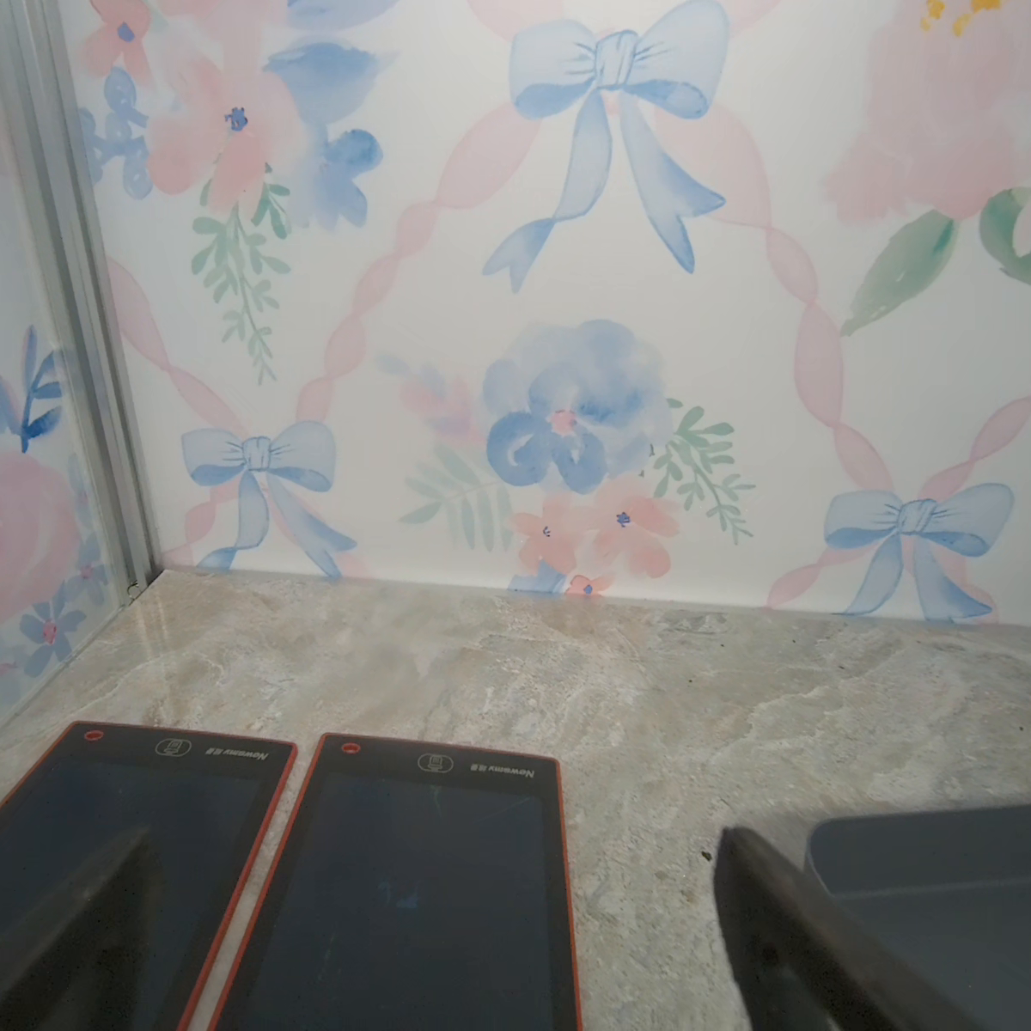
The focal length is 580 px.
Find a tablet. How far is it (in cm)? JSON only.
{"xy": [414, 911], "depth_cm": 26.4}
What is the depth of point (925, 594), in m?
0.509
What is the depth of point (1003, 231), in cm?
40.8
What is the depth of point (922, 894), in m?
0.273
